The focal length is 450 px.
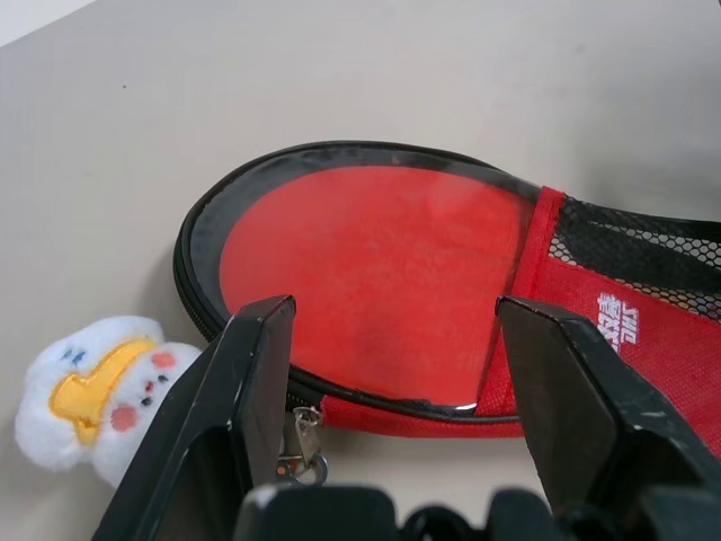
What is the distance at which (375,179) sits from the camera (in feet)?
0.70

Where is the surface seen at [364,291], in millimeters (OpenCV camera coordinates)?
(1, 7, 166)

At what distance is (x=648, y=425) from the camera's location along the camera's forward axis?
0.06 metres

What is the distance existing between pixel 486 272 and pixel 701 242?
94mm

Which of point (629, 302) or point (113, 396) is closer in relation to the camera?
point (113, 396)

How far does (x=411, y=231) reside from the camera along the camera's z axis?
0.19m

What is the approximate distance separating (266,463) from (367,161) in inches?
6.90

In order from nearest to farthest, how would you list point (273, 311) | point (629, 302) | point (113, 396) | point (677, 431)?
point (677, 431)
point (273, 311)
point (113, 396)
point (629, 302)

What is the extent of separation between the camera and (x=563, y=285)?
180mm

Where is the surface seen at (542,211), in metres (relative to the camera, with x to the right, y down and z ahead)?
(0.081, -0.027, 0.199)

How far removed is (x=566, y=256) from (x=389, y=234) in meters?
0.08

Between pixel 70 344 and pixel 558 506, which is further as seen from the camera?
pixel 70 344

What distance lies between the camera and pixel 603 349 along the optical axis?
0.07 metres

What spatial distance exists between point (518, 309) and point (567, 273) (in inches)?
4.12

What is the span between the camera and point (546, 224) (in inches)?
7.71

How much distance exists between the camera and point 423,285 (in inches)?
6.71

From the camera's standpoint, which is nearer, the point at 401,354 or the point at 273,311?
the point at 273,311

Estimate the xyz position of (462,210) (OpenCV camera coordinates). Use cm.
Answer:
(4.5, -2.8, 20.0)

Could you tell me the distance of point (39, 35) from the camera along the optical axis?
14.82 inches

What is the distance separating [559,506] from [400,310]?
9.3cm

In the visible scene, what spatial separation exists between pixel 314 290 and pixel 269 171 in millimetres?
74

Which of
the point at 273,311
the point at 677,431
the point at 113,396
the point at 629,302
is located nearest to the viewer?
the point at 677,431

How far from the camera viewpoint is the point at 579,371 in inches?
2.69
